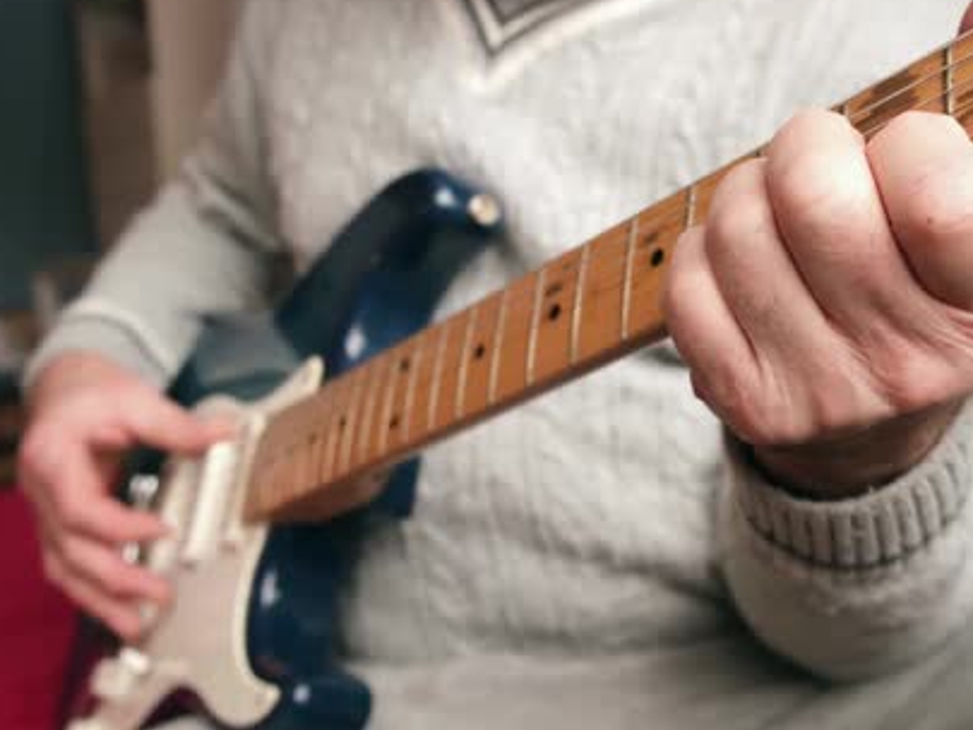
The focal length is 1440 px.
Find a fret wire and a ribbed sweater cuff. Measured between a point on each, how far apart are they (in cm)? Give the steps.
Fret wire: pixel (580, 303), depth: about 54.0 cm
Ribbed sweater cuff: pixel (866, 512), depth: about 56.0 cm
Difference in the image plane: about 13.6 cm
Depth difference = 56.0 - 54.0 = 2.0 cm
Straight-line distance = sqrt(difference in the image plane^2 + depth difference^2) = sqrt(13.6^2 + 2.0^2) = 13.7 cm
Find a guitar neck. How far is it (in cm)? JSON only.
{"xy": [630, 274], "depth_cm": 52.1}
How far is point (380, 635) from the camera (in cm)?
80.8
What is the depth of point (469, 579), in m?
0.781
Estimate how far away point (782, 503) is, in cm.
56.9
